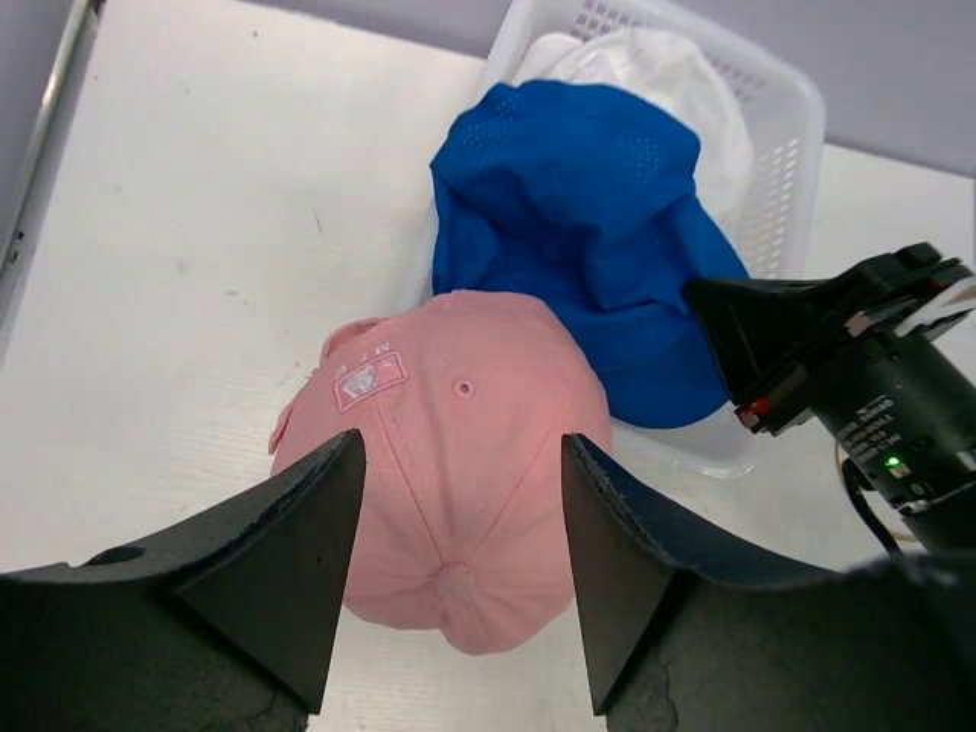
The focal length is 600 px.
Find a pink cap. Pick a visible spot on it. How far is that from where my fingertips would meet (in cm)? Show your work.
Where the fingertips would meet: pixel (464, 441), depth ≈ 14.9 cm
Pink cap: pixel (462, 389), depth ≈ 23.4 cm
Forward = object depth − fingertip depth = 23.4 − 14.9 = 8.5 cm
Right of the fingertips ≈ -0.4 cm
Down from the fingertips ≈ -1.1 cm
Distance = √(forward² + right² + down²) = √(8.5² + (-0.4)² + (-1.1)²) = 8.6 cm
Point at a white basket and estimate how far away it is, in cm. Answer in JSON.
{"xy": [781, 102], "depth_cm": 49.0}
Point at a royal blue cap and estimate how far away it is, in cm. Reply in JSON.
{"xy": [568, 205], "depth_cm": 32.4}
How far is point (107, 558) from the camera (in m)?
0.073
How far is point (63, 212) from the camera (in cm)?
44.0
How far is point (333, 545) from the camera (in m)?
0.118
